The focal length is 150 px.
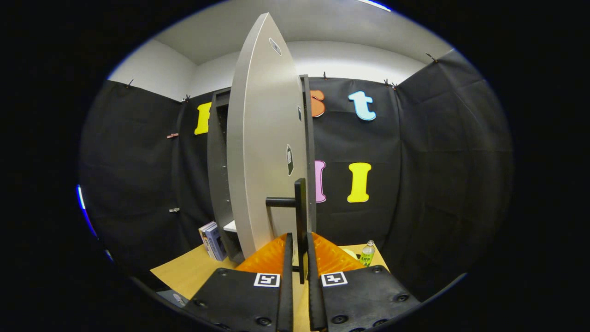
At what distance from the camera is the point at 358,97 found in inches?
32.65

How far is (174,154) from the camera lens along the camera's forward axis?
0.85m

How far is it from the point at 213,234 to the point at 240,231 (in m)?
0.70

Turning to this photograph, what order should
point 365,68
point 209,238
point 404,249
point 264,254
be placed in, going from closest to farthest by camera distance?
point 264,254 < point 209,238 < point 404,249 < point 365,68

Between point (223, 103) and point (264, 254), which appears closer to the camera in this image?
point (264, 254)

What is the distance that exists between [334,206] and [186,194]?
3.590 ft

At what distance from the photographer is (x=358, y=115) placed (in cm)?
84.2

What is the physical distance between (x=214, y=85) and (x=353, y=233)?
169.3 centimetres

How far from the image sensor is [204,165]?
89.2 centimetres

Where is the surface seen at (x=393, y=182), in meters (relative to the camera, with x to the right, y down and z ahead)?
(0.637, 0.084, 0.881)

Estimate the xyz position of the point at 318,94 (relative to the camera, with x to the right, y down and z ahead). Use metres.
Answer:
(0.122, -0.556, 0.830)

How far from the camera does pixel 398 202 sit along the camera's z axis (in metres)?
0.87

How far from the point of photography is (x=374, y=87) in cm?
82.5

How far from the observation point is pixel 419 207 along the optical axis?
700mm

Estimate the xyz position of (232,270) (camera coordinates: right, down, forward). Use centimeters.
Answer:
(-4.0, 6.8, 6.5)

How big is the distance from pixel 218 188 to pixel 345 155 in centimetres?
71.9

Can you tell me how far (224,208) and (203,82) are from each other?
125.3cm

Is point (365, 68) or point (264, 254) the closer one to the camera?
point (264, 254)

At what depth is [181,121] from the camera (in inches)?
33.22

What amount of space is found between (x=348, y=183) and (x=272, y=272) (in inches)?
34.79

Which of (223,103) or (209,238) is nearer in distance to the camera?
(223,103)

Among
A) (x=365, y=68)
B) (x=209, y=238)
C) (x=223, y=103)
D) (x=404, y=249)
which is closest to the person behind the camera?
(x=223, y=103)

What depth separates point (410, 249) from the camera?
682mm
